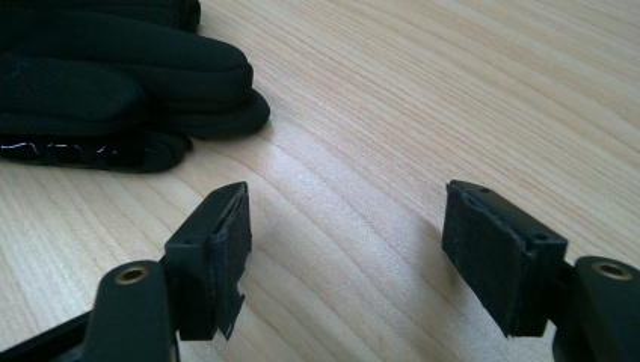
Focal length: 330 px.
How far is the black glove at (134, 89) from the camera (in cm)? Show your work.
True size ≈ 5.3 cm
Opposite edges: (134, 20), (134, 171)
Size in pixels = 171 − 20 = 151 px
Distance = focal length × true size ÷ size in pixels = 330 × 5.3 ÷ 151 = 11.6 cm
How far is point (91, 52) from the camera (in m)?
0.112
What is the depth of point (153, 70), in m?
0.112
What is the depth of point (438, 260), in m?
0.106
